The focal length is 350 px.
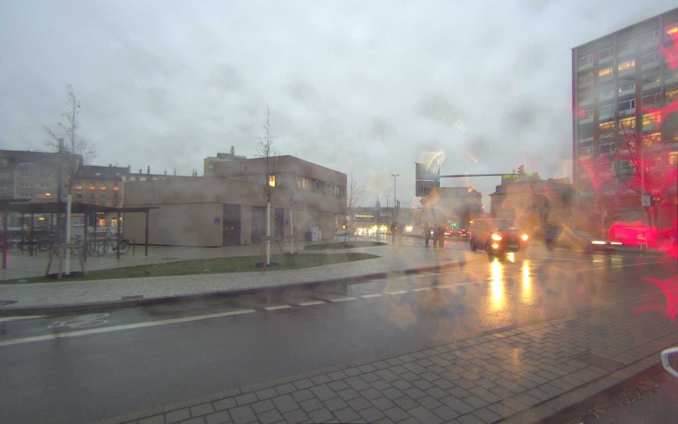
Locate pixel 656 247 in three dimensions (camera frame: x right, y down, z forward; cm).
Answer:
(2137, 216, 2361)

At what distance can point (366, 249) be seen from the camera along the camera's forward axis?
2029 cm

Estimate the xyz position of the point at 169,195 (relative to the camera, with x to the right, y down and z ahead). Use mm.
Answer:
(-12156, -1307, 24513)

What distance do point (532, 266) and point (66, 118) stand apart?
67.7 feet

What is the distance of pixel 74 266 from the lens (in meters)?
13.4

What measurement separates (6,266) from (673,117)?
904 inches

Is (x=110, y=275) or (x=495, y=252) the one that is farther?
(x=495, y=252)

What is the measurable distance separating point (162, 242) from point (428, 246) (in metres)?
18.6

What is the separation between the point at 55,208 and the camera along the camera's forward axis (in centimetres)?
1930

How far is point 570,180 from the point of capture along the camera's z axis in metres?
73.2

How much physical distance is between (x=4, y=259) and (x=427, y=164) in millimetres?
24424

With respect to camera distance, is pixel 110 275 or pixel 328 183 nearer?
pixel 110 275

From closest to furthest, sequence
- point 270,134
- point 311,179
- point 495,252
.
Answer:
point 270,134 < point 495,252 < point 311,179

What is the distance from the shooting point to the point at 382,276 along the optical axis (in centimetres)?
989

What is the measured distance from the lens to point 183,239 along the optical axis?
2373 cm

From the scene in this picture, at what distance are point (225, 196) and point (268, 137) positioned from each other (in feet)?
39.2

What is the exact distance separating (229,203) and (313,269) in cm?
1556

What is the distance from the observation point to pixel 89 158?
12003 millimetres

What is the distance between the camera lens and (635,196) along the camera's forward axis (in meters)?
25.4

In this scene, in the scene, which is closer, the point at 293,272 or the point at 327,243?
the point at 293,272

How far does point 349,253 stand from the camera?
17.4m

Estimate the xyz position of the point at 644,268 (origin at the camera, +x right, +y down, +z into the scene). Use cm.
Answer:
(2076, 356, 2382)

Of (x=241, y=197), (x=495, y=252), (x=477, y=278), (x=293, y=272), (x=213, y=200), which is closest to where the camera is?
(x=477, y=278)
